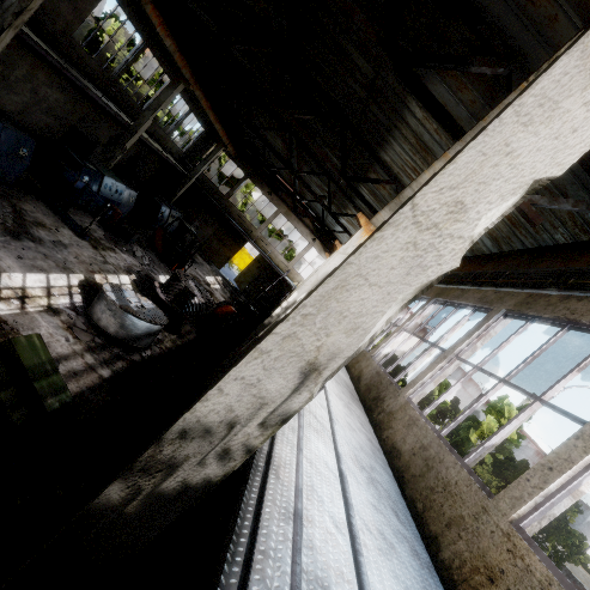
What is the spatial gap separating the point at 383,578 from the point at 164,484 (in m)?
1.80

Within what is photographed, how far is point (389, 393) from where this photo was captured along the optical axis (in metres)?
8.48

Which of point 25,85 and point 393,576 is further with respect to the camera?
point 25,85

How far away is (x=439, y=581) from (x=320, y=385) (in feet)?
9.85

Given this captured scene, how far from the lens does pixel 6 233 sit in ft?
35.2

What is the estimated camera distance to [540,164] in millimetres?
2197

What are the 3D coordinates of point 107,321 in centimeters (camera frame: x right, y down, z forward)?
(-512, 75, 1032)

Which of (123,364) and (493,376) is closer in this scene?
(493,376)

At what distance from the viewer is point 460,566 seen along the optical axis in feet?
12.0

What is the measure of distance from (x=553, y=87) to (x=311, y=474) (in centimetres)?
310

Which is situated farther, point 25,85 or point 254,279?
point 254,279

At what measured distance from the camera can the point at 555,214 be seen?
25.2ft

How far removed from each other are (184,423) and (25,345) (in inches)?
231

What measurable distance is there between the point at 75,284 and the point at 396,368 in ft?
185

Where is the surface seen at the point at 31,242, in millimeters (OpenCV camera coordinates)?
(-7884, -1540, 11479)

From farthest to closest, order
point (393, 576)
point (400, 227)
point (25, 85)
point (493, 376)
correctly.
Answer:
point (25, 85) > point (493, 376) > point (393, 576) > point (400, 227)

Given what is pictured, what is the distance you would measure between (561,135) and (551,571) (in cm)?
341

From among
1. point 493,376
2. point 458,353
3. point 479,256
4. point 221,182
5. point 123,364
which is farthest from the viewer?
point 221,182

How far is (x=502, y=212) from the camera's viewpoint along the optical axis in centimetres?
236

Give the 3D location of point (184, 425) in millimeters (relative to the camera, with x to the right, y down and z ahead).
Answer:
(-685, 818, 2314)

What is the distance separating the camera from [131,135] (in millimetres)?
21161

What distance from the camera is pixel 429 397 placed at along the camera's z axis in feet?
188

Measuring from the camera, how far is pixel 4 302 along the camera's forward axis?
837 cm
